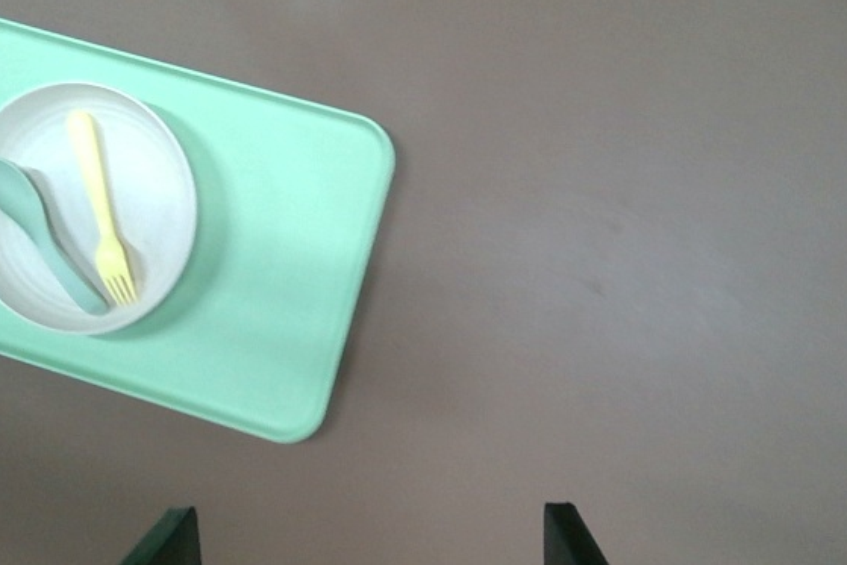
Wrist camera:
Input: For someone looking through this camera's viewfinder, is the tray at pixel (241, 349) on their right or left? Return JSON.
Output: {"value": "left"}
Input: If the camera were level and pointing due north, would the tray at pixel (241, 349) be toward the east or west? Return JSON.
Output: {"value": "west"}
